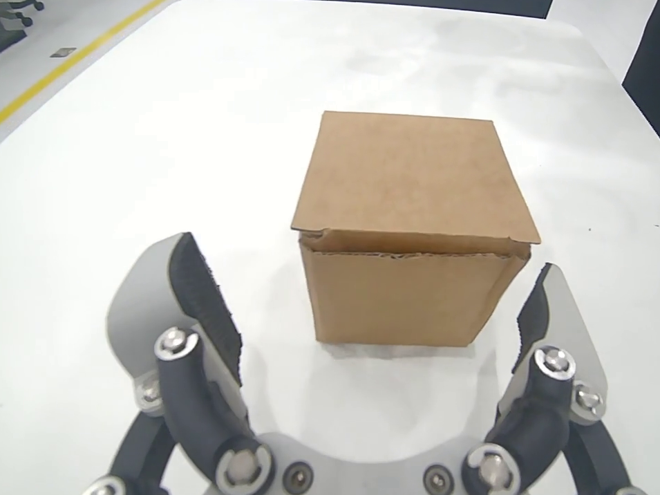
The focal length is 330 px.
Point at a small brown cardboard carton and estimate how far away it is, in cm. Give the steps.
Position in the image: (412, 231)
Endpoints: (291, 225), (540, 237)
Apparent span = √((540 − 291)² + (237 − 225)²) = 249 px
True span ≈ 8.0 cm
Depth = focal length × true span ÷ apparent span = 330 × 8.0 ÷ 249 = 10.6 cm
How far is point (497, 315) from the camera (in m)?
0.19
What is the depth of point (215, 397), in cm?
7.4
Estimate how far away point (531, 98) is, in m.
0.33
